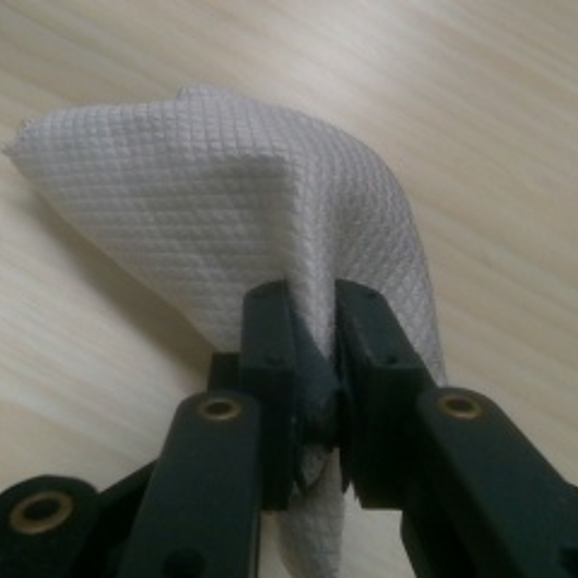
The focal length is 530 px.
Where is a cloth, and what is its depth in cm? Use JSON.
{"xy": [217, 189], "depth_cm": 9.7}
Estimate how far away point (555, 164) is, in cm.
20.2
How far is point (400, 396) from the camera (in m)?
0.073
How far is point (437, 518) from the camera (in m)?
0.066
